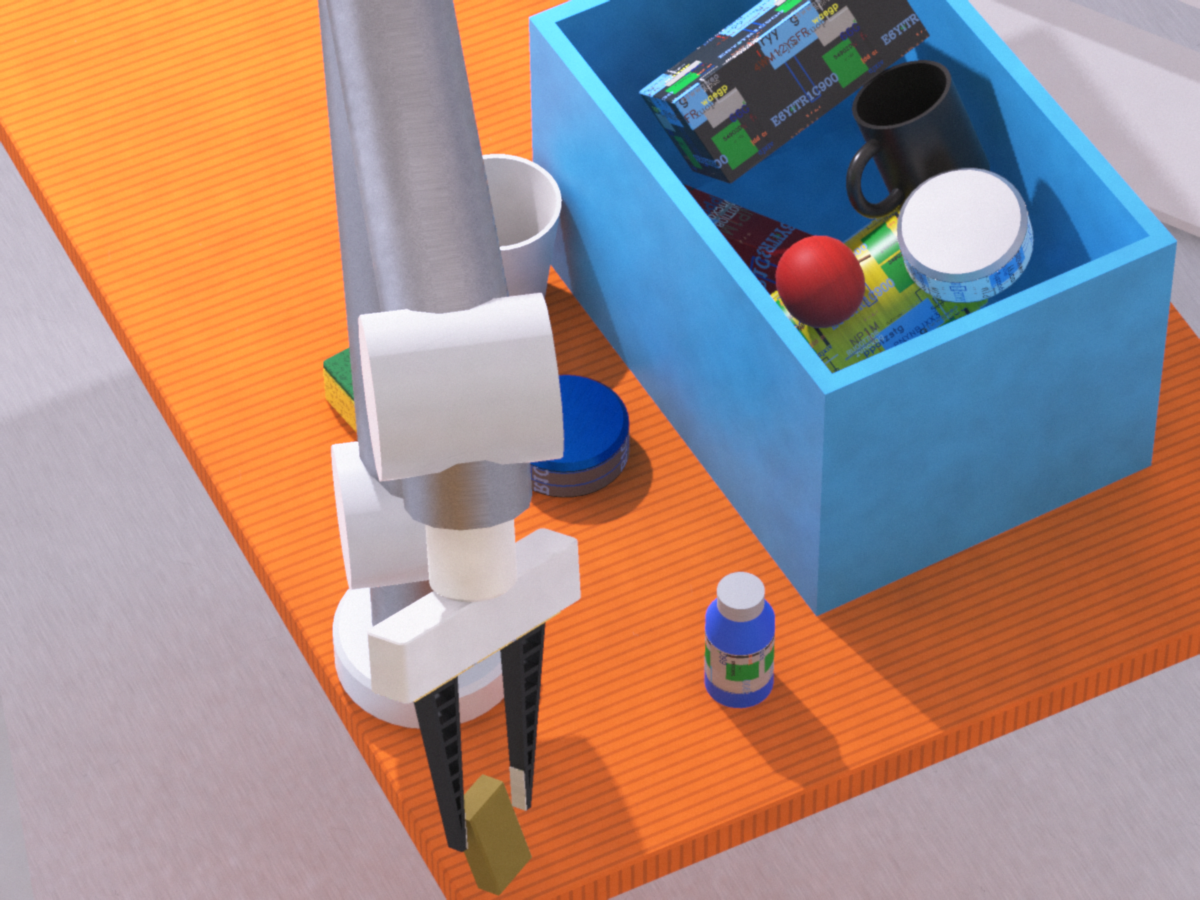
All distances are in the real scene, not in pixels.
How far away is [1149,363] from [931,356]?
0.200m

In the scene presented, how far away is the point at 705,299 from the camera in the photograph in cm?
325.9

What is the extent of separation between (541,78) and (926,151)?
27.1 centimetres

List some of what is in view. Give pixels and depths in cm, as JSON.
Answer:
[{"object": "mug", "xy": [910, 133], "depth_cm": 327.7}, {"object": "box", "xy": [775, 77], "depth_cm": 330.8}]

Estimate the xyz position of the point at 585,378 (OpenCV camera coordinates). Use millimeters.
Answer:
(-10, -48, 3392)

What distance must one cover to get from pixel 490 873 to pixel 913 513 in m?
0.501

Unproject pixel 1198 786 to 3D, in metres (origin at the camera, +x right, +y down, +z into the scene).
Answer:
(0.494, 0.277, 4.186)

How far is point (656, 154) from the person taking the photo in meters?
3.270

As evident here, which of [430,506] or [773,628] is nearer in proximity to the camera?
[430,506]

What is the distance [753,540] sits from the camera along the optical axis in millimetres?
3345

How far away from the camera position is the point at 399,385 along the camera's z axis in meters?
2.737

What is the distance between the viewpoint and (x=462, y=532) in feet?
9.177

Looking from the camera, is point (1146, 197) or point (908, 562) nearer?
point (908, 562)

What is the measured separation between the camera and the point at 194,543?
4.363m

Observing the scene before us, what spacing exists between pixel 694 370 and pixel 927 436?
0.185 m

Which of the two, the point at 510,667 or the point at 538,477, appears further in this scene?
the point at 538,477

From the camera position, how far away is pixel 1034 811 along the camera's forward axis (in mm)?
4171

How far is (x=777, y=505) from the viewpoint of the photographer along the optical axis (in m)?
3.288
